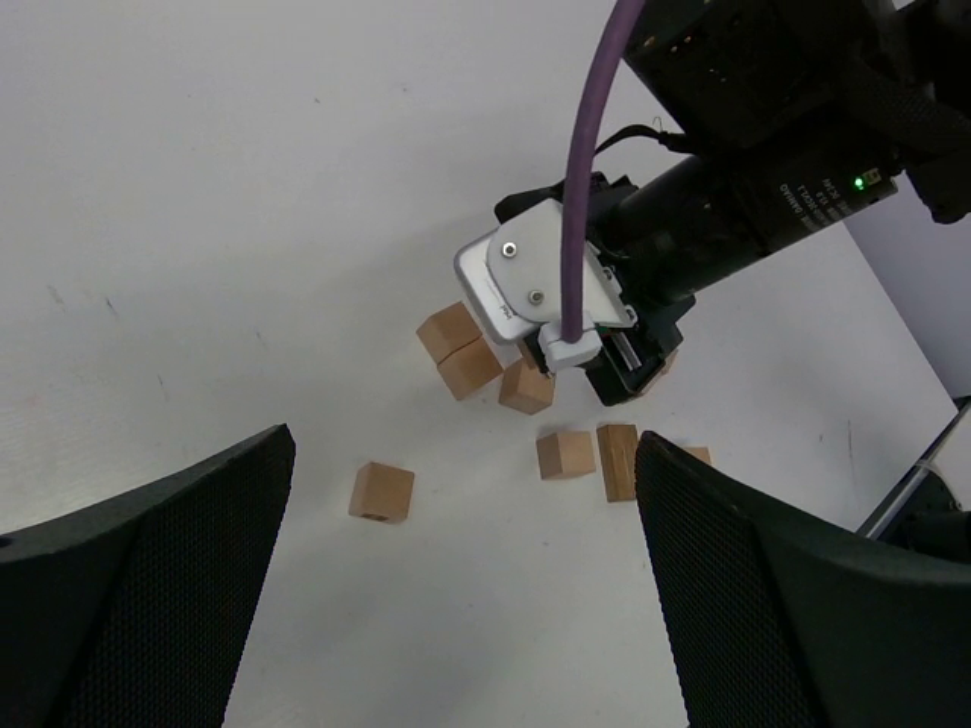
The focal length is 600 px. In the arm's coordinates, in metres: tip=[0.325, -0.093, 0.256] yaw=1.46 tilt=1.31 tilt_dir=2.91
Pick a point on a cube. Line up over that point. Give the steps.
Cube: pixel (383, 486)
Where the gripper would land: (304, 540)
Error right in the image ~ 0.040 m
Error up in the image ~ 0.033 m
Image right, in the arm's axes = (cos(yaw), sin(yaw)) = (cos(1.46), sin(1.46)) = (0.111, 0.994)
Image up, in the arm's axes = (-sin(yaw), cos(yaw)) = (-0.994, 0.111)
Move = error right * image right + error up * image up = 0.040 * (0.111, 0.994) + 0.033 * (-0.994, 0.111) = (-0.028, 0.043) m
Target = tip + move = (0.325, -0.093) + (-0.028, 0.043) = (0.297, -0.050) m
Length of the move = sqrt((-0.028)**2 + 0.043**2) = 0.051 m
Lined up before the move (within 0.02 m)? 0.051 >= 0.02, so no
